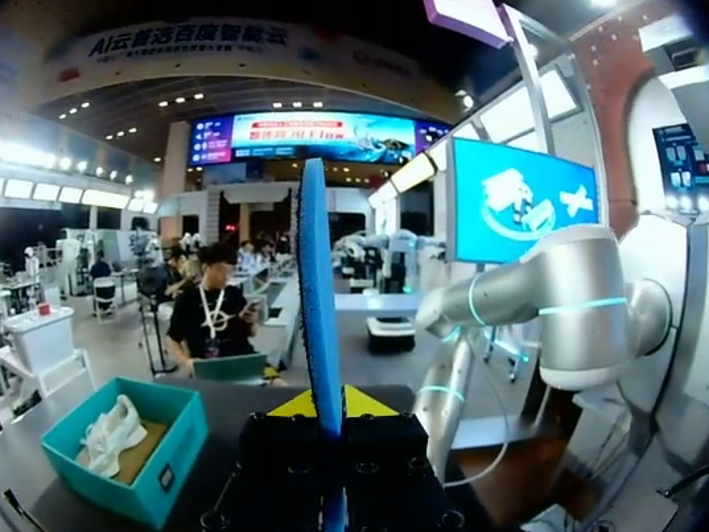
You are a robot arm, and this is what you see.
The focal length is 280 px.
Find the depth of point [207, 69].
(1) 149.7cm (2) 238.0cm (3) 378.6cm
(3) 378.6cm
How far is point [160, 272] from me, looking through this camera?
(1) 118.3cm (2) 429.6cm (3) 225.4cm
(3) 225.4cm
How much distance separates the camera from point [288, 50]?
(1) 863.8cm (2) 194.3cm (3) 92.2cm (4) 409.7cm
(4) 409.7cm
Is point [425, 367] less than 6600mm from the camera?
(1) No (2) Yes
(2) Yes
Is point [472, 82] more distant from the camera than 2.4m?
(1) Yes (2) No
(1) Yes
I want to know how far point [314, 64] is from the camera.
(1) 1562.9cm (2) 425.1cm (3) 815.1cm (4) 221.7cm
(2) 425.1cm
